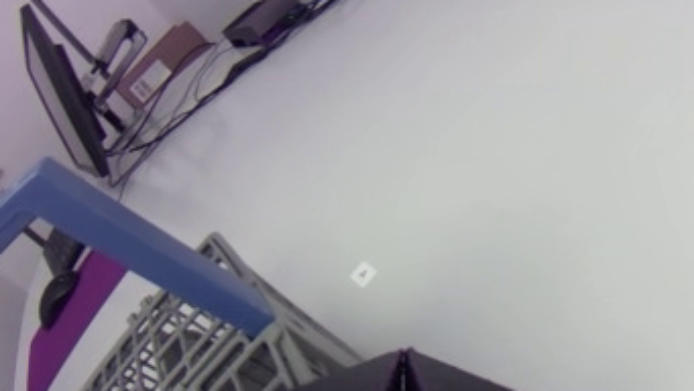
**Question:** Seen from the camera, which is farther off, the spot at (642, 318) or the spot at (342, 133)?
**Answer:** spot at (342, 133)

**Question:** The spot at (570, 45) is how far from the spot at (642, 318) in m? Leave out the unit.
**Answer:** 0.253

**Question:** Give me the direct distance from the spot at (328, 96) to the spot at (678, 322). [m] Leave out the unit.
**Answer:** 0.448

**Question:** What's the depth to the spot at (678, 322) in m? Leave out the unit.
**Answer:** 0.166

